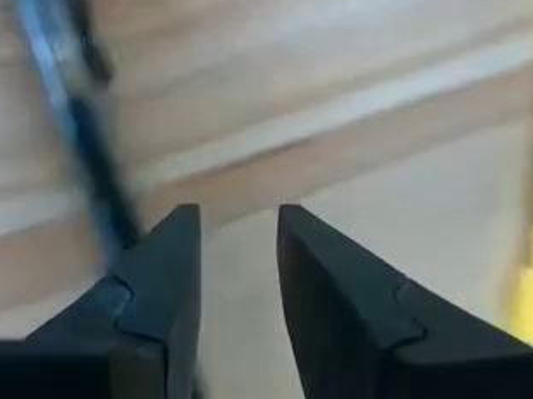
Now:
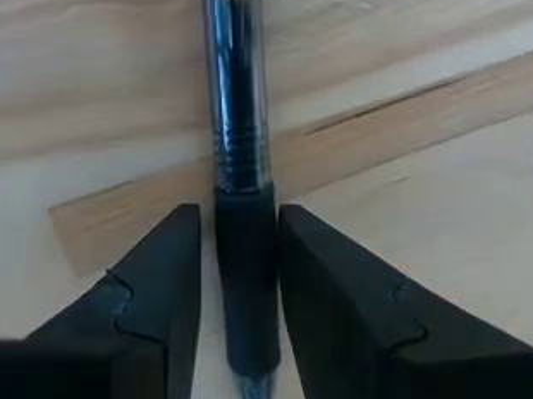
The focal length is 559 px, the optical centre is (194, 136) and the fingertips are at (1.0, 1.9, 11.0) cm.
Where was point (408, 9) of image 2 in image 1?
[267, 76]
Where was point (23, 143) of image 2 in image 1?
out of view
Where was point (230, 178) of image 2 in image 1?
[103, 231]
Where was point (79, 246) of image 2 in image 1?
out of view
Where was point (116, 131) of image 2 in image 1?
out of view
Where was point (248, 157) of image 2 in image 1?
[117, 212]
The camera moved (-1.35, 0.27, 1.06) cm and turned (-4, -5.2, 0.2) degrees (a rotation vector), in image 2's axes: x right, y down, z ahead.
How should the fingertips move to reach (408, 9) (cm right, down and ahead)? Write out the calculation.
In image 1: (267, 76)
Lens distortion: small
Corrected for the turn = (267, 76) rotated by (4, 5.2, -0.2) degrees = (320, 34)
Parallax in x = 320 - 408 = -88 px
Pixels from centre = 320 - 194 = 126 px
Depth = (focal length * move right - pixels from centre * move ahead) / parallax = (559 * (-1.35) - 126 * 1.06) / (-88) = (-754.65 - 133.56) / (-88) = -888.21 / (-88) = 10.1 cm
Right of the camera = (x - centre x) * depth / focal length = (408 - 194) * 10.1 / 559 = 3.9 cm
Down from the camera = (y - centre y) * depth / focal length = (9 - 136) * 10.1 / 559 = -2.3 cm
From the fingertips = (right, down, depth) - fingertips = (3.9, -2.3, 10.1) - (1.0, 1.9, 11.0) = (2.9, -4.2, -0.9) cm
Between the fingers? no
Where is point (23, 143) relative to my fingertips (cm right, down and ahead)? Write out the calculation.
In image 1: out of view, so can't triangulate
Depth: about 9.9 cm
Right of the camera = (x - centre x) * depth / focal length = (23 - 194) * 9.9 / 559 = -3.0 cm
Down from the camera = (y - centre y) * depth / focal length = (143 - 136) * 9.9 / 559 = 0.1 cm
From the fingertips = (right, down, depth) - fingertips = (-3.0, 0.1, 9.9) - (1.0, 1.9, 11.0) = (-4.0, -1.8, -1.1) cm
Between the fingers? no
